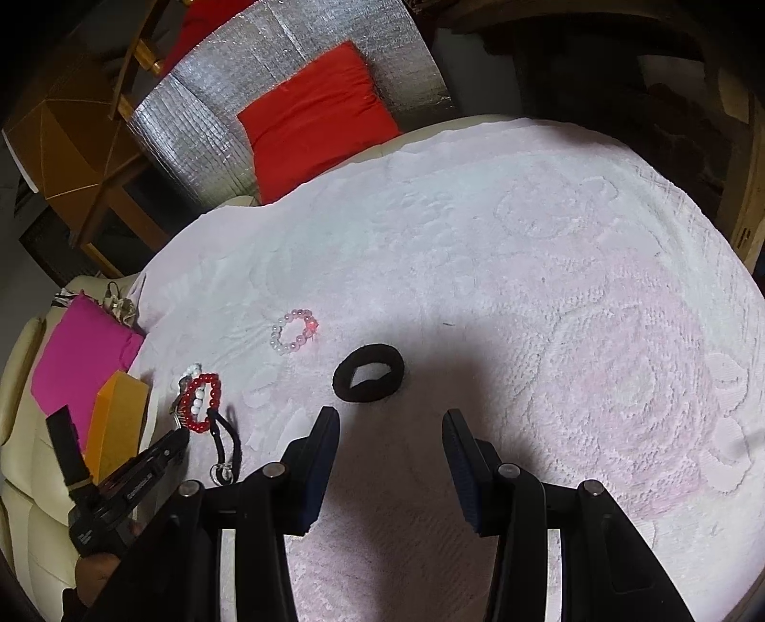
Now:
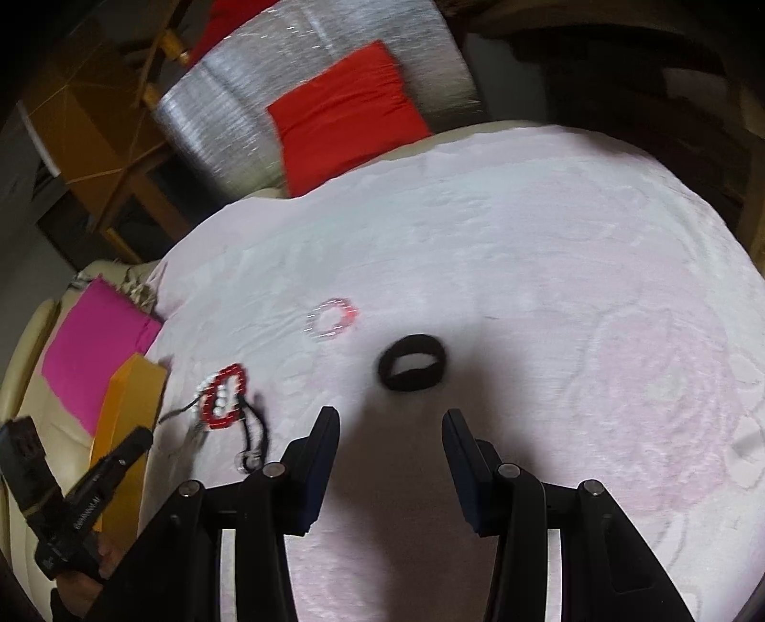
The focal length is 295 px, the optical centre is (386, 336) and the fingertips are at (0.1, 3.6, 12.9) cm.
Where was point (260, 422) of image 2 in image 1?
[232, 435]
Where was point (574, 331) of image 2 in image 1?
[533, 335]
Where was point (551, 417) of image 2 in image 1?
[506, 426]
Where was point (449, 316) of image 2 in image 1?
[406, 323]
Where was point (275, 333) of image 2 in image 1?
[245, 346]
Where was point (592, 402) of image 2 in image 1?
[550, 410]
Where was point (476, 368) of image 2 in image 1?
[433, 377]
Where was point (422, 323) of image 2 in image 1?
[380, 332]
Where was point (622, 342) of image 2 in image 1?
[585, 345]
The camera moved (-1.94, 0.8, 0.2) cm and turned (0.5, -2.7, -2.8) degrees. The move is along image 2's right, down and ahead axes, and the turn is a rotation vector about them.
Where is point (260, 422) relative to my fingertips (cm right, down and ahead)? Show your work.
Match in image 1: (232, 435)
Lens distortion: too large to triangulate
Depth by eye ≈ 21.0 cm
Right of the camera ≈ -9.9 cm
Down from the camera ≈ 6.8 cm
From the fingertips = (right, down, depth) − fingertips = (-9.9, 6.8, 21.0) − (0.1, 3.6, 12.9) = (-10.0, 3.2, 8.1) cm
Between the fingers? no
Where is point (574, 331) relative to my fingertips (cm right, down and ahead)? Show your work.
Match in image 1: (533, 335)
Lens distortion: too large to triangulate
Depth by eye ≈ 14.9 cm
Right of the camera ≈ 11.1 cm
Down from the camera ≈ -0.3 cm
From the fingertips = (right, down, depth) − fingertips = (11.1, -0.3, 14.9) − (0.1, 3.6, 12.9) = (11.0, -3.9, 2.0) cm
Between the fingers? no
